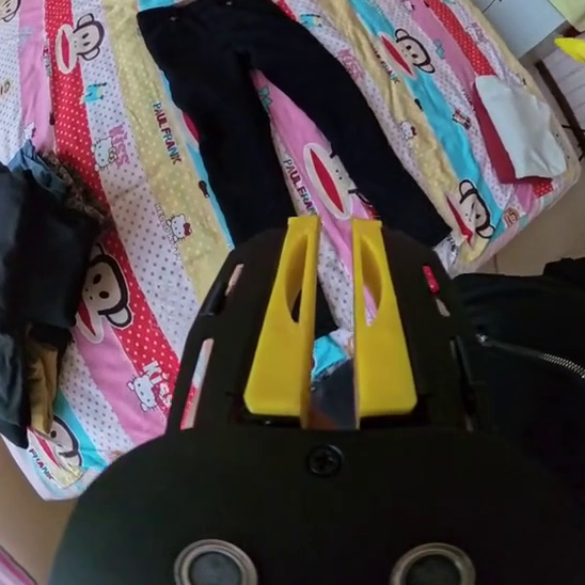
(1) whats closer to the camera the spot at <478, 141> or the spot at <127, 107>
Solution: The spot at <127, 107>
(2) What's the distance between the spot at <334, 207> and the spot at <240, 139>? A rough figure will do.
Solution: Approximately 32 centimetres
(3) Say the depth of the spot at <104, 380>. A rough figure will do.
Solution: Approximately 74 centimetres
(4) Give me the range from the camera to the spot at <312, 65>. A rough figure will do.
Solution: Approximately 72 centimetres
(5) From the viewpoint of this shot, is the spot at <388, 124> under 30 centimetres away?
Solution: No
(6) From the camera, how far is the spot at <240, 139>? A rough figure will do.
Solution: Approximately 72 centimetres
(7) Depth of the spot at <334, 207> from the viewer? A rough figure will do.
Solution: Approximately 79 centimetres
